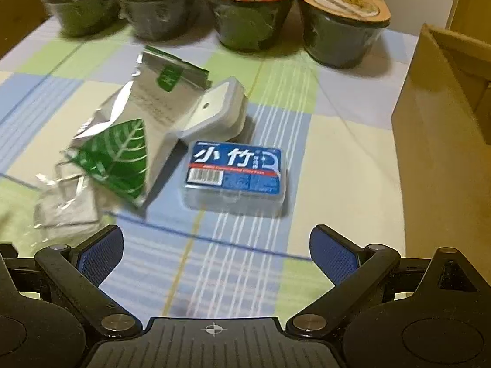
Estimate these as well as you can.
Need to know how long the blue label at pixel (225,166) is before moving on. approximately 75 mm
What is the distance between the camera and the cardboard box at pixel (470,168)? approximately 153 mm
